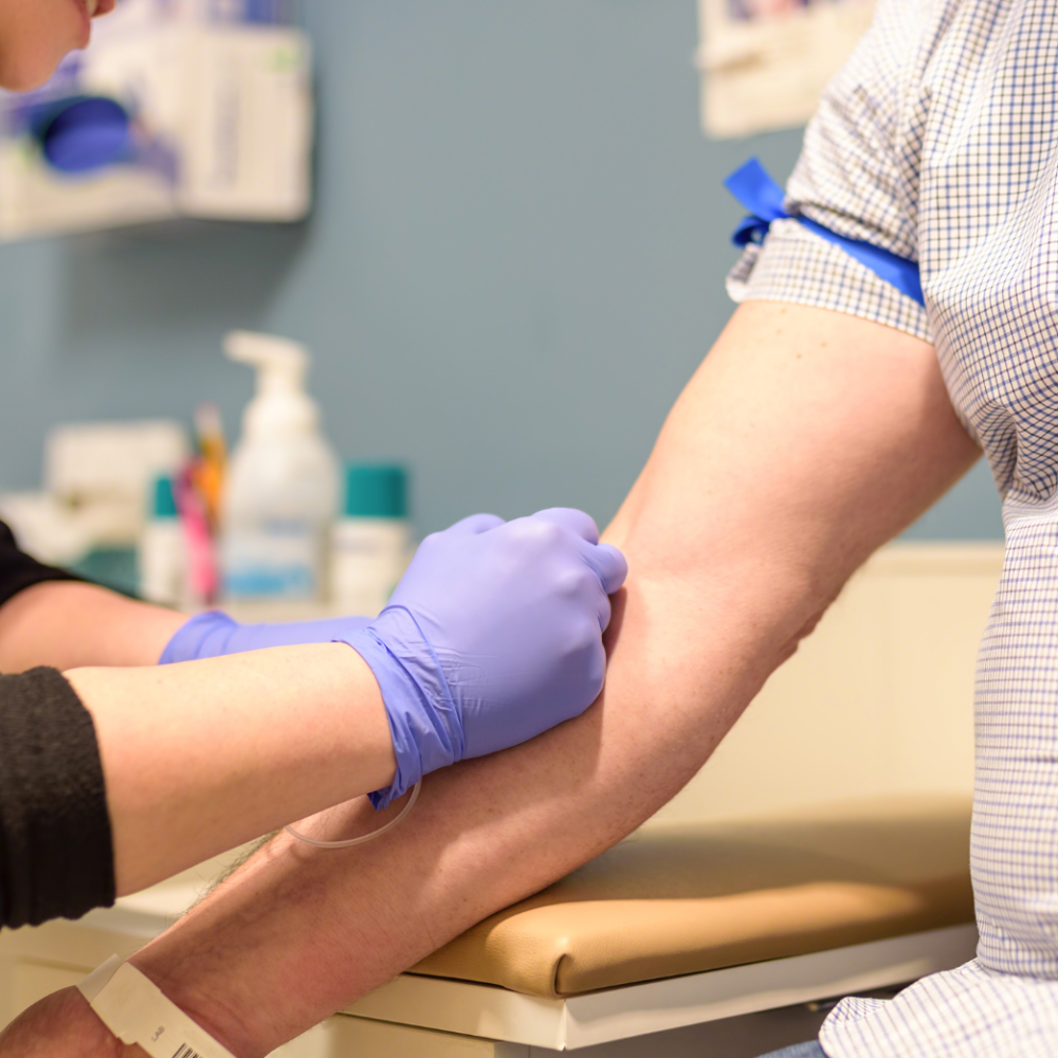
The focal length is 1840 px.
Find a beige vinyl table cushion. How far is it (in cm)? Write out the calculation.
Location: (729, 899)
Endpoints: (412, 971), (966, 849)
Size in the image = √((966 - 412)² + (971 - 849)²) = 567 px
Real size ≈ 25.1 cm
Depth = focal length × real size / size in the image = 1840 × 25.1 / 567 = 81.5 cm
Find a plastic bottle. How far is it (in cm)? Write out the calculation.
Location: (276, 481)
Endpoints: (276, 338), (276, 598)
Size in the image = 598 - 338 = 260 px
Real size ≈ 19.7 cm
Depth = focal length × real size / size in the image = 1840 × 19.7 / 260 = 139.4 cm
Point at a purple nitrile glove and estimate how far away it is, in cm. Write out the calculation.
Location: (490, 637)
Endpoints: (371, 800), (594, 523)
Size in the image = √((594 - 371)² + (800 - 523)²) = 356 px
Real size ≈ 15.2 cm
Depth = focal length × real size / size in the image = 1840 × 15.2 / 356 = 78.6 cm
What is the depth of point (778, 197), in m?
0.892
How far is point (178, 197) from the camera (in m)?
1.513
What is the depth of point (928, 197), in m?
0.804
